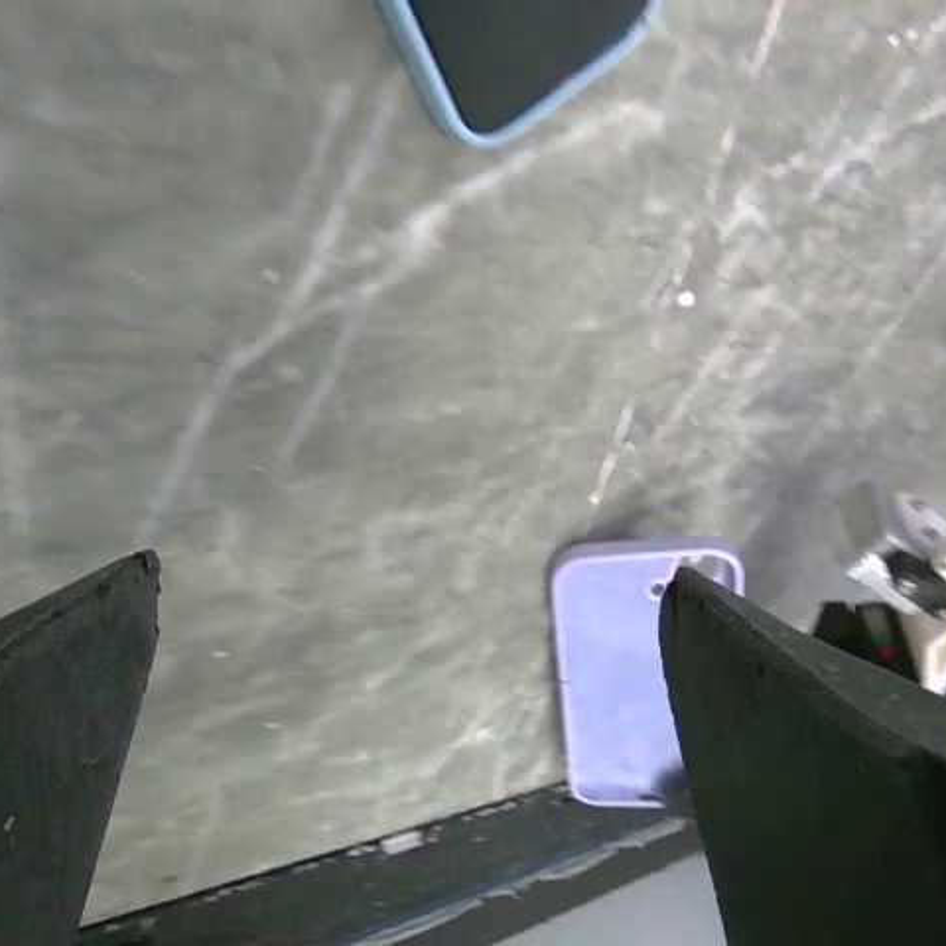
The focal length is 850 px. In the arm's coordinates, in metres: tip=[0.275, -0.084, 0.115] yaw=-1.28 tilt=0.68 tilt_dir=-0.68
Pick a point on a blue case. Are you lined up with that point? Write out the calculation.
Blue case: at (436, 99)
Spot straight below the gripper: (198, 372)
Offset right in the picture ≈ 0.068 m
Offset up in the picture ≈ 0.065 m
Picture right, in the arm's axes = (cos(yaw), sin(yaw)) = (cos(-1.28), sin(-1.28)) = (0.287, -0.958)
Picture up, in the arm's axes = (-sin(yaw), cos(yaw)) = (0.958, 0.287)
Move = offset right * picture right + offset up * picture up = 0.068 * (0.287, -0.958) + 0.065 * (0.958, 0.287) = (0.082, -0.046) m
Goal = tip + move = (0.275, -0.084) + (0.082, -0.046) = (0.357, -0.130) m
Distance to move = sqrt(0.082^2 + (-0.046)^2) = 0.094 m
Lined up (within 0.02 m)? 0.094 >= 0.02, so no
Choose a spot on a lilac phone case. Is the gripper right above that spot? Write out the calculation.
Lilac phone case: at (609, 576)
Spot straight below the gripper: (198, 372)
Offset right in the picture ≈ 0.166 m
Offset up in the picture ≈ -0.132 m
Picture right, in the arm's axes = (cos(yaw), sin(yaw)) = (cos(-1.28), sin(-1.28)) = (0.287, -0.958)
Picture up, in the arm's axes = (-sin(yaw), cos(yaw)) = (0.958, 0.287)
Move = offset right * picture right + offset up * picture up = 0.166 * (0.287, -0.958) + (-0.132) * (0.958, 0.287) = (-0.079, -0.197) m
Goal = tip + move = (0.275, -0.084) + (-0.079, -0.197) = (0.196, -0.281) m
Distance to move = sqrt((-0.079)^2 + (-0.197)^2) = 0.212 m
Lined up (within 0.02 m)? 0.212 >= 0.02, so no
